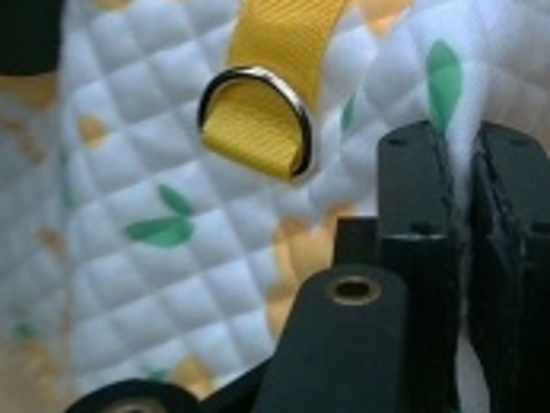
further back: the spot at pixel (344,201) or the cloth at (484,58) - the spot at pixel (344,201)
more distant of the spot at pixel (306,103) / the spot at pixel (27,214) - the spot at pixel (27,214)
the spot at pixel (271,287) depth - 15.5 cm
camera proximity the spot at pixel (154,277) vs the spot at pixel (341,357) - the spot at pixel (341,357)
